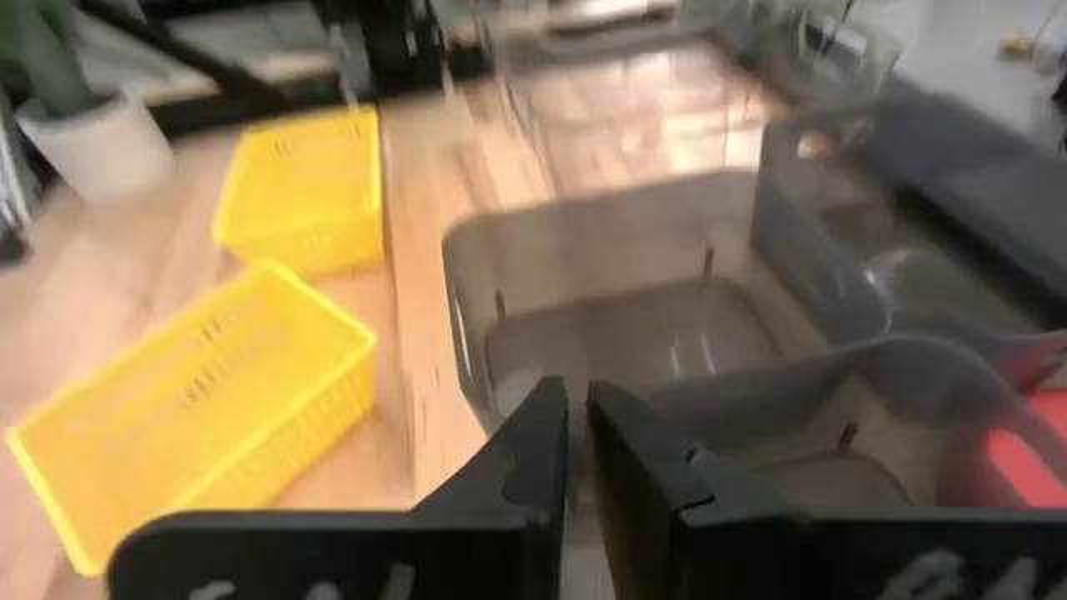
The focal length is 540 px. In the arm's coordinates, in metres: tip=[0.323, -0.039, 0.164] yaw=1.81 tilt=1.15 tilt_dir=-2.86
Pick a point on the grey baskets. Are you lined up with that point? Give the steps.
Grey baskets: at (667, 317)
Going straight down, the gripper lands: below the image
Offset right in the image ≈ 0.061 m
Offset up in the image ≈ 0.171 m
Image right, in the arm's axes = (cos(yaw), sin(yaw)) = (cos(1.81), sin(1.81)) = (-0.237, 0.972)
Image up, in the arm's axes = (-sin(yaw), cos(yaw)) = (-0.972, -0.237)
Move = offset right × image right + offset up × image up = 0.061 × (-0.237, 0.972) + 0.171 × (-0.972, -0.237) = (-0.181, 0.019) m
Goal = tip + move = (0.323, -0.039) + (-0.181, 0.019) = (0.142, -0.020) m
Length of the move = √((-0.181)² + 0.019²) = 0.182 m
Lined up (within 0.02 m)? 0.182 ≥ 0.02, so no
